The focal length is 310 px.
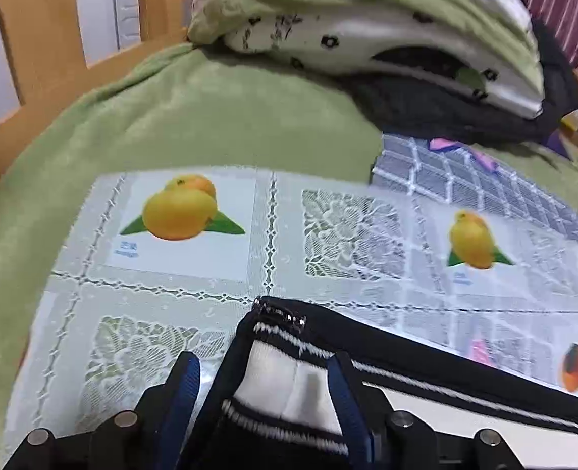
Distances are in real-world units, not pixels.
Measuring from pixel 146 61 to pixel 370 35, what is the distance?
33.8 cm

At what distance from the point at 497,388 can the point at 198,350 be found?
18.1 centimetres

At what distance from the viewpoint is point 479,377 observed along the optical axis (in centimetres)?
14.4

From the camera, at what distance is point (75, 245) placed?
17.9 centimetres

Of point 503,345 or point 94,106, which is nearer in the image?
point 503,345

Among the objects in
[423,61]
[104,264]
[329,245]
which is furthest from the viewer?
[423,61]

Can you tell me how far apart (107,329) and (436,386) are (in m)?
0.185

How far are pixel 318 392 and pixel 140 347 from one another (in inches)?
3.78

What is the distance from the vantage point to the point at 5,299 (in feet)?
0.458

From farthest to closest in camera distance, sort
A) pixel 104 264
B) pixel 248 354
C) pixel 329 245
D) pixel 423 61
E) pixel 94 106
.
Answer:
pixel 423 61, pixel 94 106, pixel 329 245, pixel 104 264, pixel 248 354

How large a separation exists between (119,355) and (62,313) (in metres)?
0.049

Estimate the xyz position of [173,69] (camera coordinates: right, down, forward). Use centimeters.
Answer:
(-16.7, -25.9, 40.4)

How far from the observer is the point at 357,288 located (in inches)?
7.60

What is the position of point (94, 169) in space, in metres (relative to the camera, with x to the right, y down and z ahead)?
(-0.172, -0.065, 0.238)

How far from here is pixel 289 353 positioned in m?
0.136

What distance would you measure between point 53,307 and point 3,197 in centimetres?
15.5

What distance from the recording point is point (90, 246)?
0.592 feet

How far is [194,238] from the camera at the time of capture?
0.198 m

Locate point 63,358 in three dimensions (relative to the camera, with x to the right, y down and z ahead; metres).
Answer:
(-0.124, 0.064, 0.128)

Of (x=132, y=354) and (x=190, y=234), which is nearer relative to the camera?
(x=132, y=354)

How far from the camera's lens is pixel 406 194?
26.5cm

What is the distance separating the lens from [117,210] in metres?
0.205

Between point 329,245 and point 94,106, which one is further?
point 94,106
